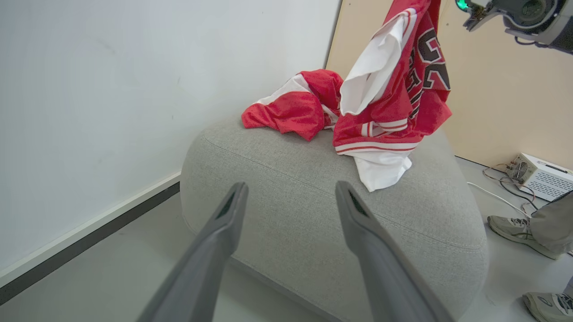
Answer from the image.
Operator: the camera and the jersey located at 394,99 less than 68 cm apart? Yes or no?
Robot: yes
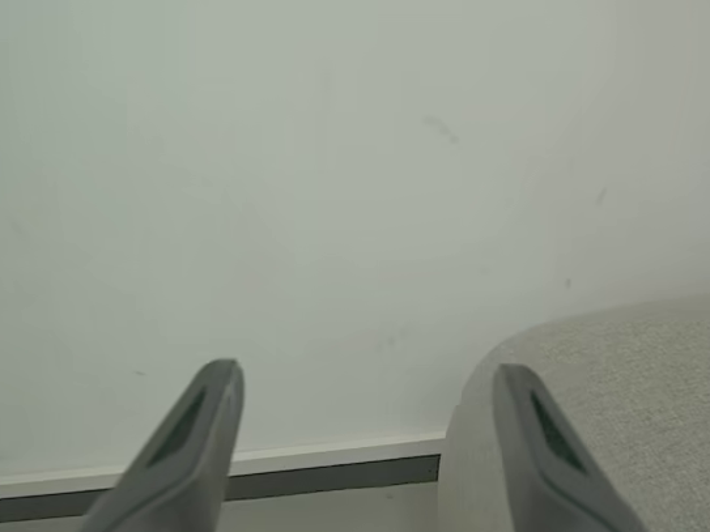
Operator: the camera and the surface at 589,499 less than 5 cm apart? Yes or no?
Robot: no
